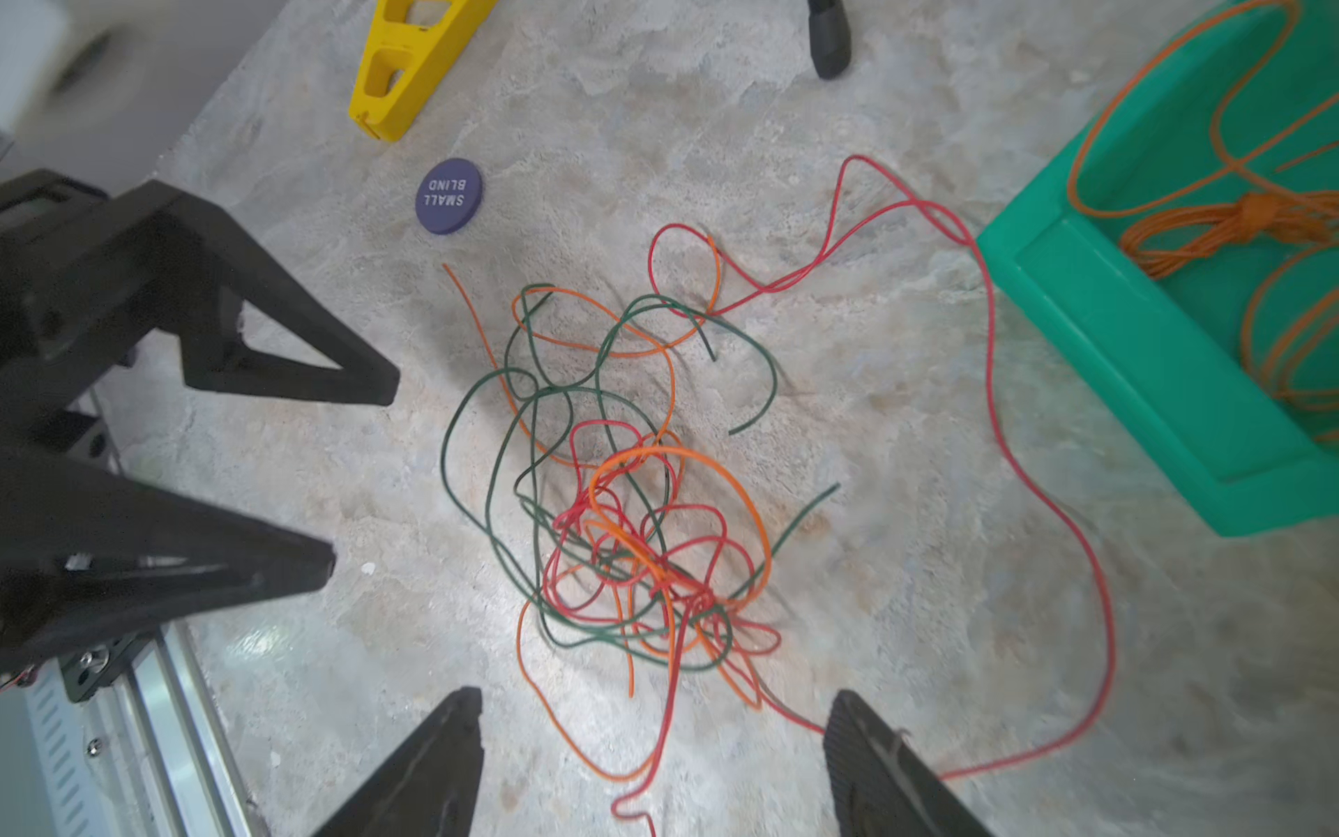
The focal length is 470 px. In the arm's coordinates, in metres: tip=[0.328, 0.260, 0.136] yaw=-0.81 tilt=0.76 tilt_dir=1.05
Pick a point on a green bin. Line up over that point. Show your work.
Green bin: pixel (1130, 347)
Where the gripper would land: (724, 636)
Error right in the image ≈ 0.141 m
Error up in the image ≈ 0.093 m
Image right, in the arm's axes = (cos(yaw), sin(yaw)) = (cos(-0.81), sin(-0.81)) = (0.689, -0.724)
Image up, in the arm's axes = (-sin(yaw), cos(yaw)) = (0.724, 0.689)
Move = error right * image right + error up * image up = 0.141 * (0.689, -0.724) + 0.093 * (0.724, 0.689) = (0.164, -0.038) m
New position = tip + move = (0.328, 0.260) + (0.164, -0.038) = (0.492, 0.222) m
Distance to move = sqrt(0.164^2 + (-0.038)^2) = 0.168 m
Lined up before moving (within 0.02 m)? 0.168 >= 0.02, so no
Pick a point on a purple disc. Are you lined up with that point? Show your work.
Purple disc: pixel (448, 196)
Where the gripper would land: (724, 636)
Error right in the image ≈ -0.170 m
Error up in the image ≈ 0.246 m
Image right, in the arm's axes = (cos(yaw), sin(yaw)) = (cos(-0.81), sin(-0.81)) = (0.689, -0.724)
Image up, in the arm's axes = (-sin(yaw), cos(yaw)) = (0.724, 0.689)
Move = error right * image right + error up * image up = -0.170 * (0.689, -0.724) + 0.246 * (0.724, 0.689) = (0.061, 0.293) m
New position = tip + move = (0.328, 0.260) + (0.061, 0.293) = (0.389, 0.553) m
Distance to move = sqrt(0.061^2 + 0.293^2) = 0.299 m
Lined up (within 0.02 m)? 0.299 >= 0.02, so no
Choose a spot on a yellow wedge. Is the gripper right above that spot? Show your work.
Yellow wedge: pixel (405, 65)
Where the gripper would land: (724, 636)
Error right in the image ≈ -0.214 m
Error up in the image ≈ 0.353 m
Image right, in the arm's axes = (cos(yaw), sin(yaw)) = (cos(-0.81), sin(-0.81)) = (0.689, -0.724)
Image up, in the arm's axes = (-sin(yaw), cos(yaw)) = (0.724, 0.689)
Move = error right * image right + error up * image up = -0.214 * (0.689, -0.724) + 0.353 * (0.724, 0.689) = (0.108, 0.398) m
New position = tip + move = (0.328, 0.260) + (0.108, 0.398) = (0.436, 0.658) m
Distance to move = sqrt(0.108^2 + 0.398^2) = 0.412 m
Lined up (within 0.02 m)? 0.412 >= 0.02, so no
